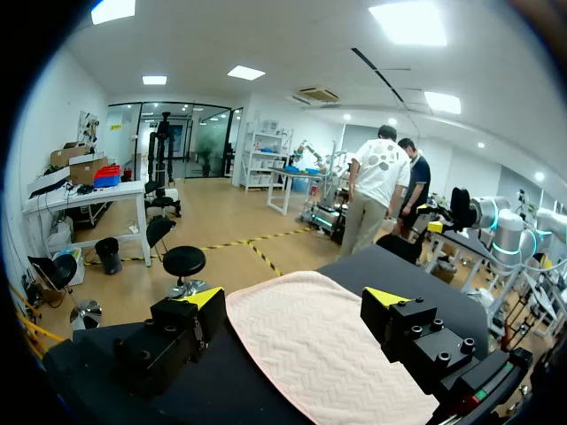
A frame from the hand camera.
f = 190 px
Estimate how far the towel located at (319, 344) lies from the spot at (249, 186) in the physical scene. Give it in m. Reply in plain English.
Close to 3.84 m.
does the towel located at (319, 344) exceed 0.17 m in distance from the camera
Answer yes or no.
Yes
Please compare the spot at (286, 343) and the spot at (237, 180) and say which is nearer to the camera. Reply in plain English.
The spot at (286, 343) is closest.
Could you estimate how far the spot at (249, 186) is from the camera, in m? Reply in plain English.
3.91 m, roughly.
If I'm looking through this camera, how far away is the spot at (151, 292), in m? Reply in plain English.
I'd say 1.01 m.
